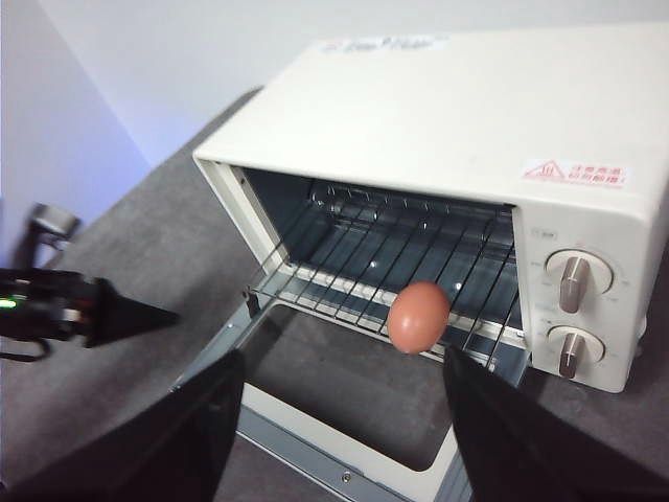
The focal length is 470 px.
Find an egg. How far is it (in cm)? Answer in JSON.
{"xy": [416, 321], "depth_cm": 36.7}
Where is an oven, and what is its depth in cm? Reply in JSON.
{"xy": [395, 161], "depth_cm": 32.6}
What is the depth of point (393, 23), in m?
0.696
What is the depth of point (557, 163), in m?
0.275
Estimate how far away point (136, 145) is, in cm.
126.1
